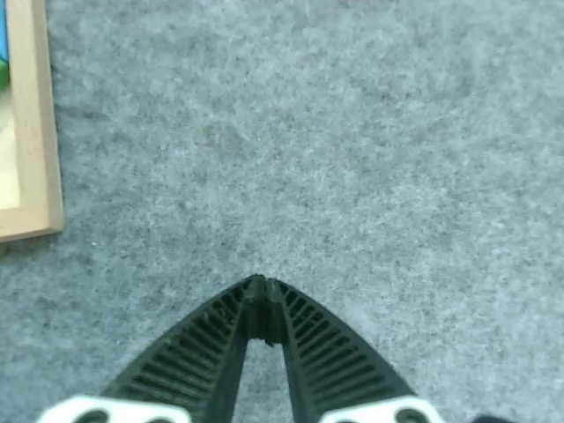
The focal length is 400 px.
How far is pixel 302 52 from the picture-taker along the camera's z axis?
147 mm

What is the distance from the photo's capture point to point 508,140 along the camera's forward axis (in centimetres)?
14.2

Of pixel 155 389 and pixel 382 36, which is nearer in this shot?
pixel 155 389

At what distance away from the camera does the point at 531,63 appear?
146mm

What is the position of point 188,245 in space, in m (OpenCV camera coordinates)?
(-0.036, 0.012, 0.136)

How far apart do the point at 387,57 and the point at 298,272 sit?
0.085m

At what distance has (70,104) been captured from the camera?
0.145 m

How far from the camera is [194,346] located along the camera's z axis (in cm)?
9.4

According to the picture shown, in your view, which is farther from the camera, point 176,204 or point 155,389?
point 176,204

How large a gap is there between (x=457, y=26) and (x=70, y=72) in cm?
14.4

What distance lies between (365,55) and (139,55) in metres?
0.083

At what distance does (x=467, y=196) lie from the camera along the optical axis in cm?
13.9

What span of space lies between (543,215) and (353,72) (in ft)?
0.273

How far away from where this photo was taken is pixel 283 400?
5.08 inches

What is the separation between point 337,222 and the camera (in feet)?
0.454

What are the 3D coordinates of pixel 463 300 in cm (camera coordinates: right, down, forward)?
(5.7, 3.0, 13.4)

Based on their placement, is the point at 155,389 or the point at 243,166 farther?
the point at 243,166

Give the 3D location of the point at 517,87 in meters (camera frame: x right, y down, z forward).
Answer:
(0.081, -0.045, 0.144)

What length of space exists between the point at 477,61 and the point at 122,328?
6.15 inches

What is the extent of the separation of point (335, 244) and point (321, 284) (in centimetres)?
1.4

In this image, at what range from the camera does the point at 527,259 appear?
0.446 ft
